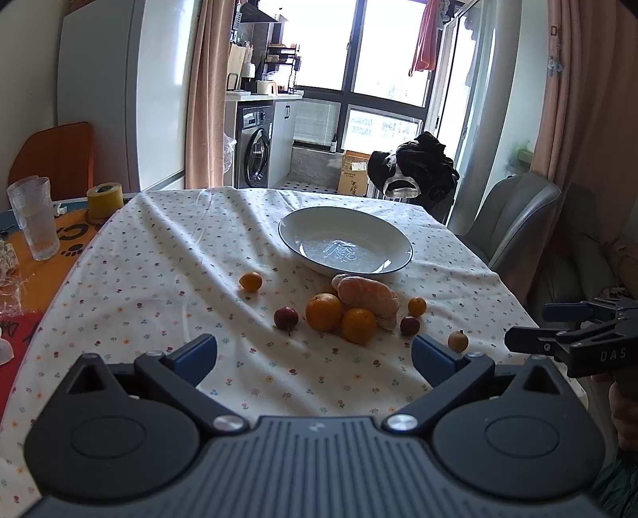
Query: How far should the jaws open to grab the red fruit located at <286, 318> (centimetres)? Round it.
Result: 3 cm
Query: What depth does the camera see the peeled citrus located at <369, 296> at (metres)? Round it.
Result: 0.33 m
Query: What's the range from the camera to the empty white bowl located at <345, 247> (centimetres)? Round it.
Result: 48 cm
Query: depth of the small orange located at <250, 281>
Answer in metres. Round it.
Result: 0.36 m
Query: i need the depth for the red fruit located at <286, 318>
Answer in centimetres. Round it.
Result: 31 cm
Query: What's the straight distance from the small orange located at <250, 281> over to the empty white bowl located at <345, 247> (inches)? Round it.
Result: 7 in
